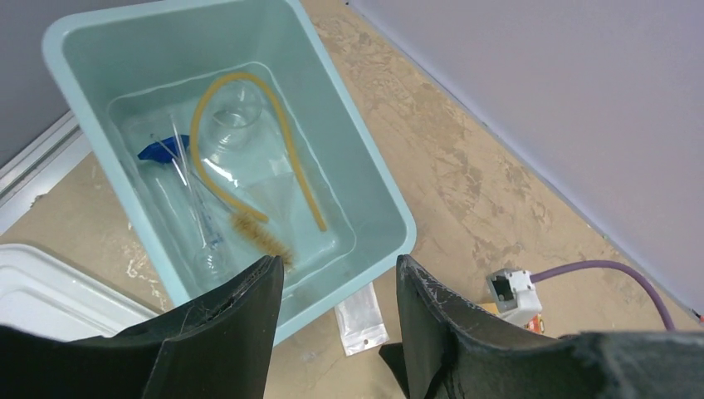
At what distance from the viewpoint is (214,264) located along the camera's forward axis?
390 millimetres

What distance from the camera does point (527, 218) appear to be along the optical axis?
0.616 metres

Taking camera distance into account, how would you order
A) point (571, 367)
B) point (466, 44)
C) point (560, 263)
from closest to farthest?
point (571, 367) → point (466, 44) → point (560, 263)

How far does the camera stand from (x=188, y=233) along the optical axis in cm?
38.6

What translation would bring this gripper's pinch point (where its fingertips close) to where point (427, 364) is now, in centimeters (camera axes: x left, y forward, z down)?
(-2.5, -6.3, 1.4)

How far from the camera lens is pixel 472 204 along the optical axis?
1.874ft

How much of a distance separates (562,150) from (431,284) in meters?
0.602

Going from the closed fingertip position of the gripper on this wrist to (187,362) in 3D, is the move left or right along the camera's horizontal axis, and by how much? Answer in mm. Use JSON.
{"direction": "left", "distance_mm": 23}

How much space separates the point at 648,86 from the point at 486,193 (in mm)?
248

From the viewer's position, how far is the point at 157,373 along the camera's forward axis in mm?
53

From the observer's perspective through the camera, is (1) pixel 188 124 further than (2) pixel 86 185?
Yes

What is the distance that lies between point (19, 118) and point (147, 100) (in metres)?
0.112

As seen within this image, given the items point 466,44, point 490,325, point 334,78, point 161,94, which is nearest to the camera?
point 490,325

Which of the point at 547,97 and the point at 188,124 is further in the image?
the point at 547,97

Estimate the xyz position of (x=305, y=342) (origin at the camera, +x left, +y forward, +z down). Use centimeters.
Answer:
(6.2, 42.3, 16.6)

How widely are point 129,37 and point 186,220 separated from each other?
0.603 ft

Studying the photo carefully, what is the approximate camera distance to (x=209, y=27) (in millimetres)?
334

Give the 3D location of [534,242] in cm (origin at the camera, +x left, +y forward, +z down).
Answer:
(-30.5, 61.1, 6.8)

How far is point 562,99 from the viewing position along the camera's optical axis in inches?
20.64

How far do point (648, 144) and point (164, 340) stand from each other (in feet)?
2.143

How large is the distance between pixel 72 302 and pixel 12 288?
4.7cm

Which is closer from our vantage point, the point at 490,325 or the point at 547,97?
the point at 490,325

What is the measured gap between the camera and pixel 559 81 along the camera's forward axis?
1.653ft

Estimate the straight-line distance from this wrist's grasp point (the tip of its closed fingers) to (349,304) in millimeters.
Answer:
320

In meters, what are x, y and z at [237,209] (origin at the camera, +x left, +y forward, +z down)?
(0.139, 0.412, 0.008)

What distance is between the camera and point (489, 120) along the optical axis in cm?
62.3

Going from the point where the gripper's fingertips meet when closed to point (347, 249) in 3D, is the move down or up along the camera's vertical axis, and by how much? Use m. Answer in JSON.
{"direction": "down", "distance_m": 0.031}
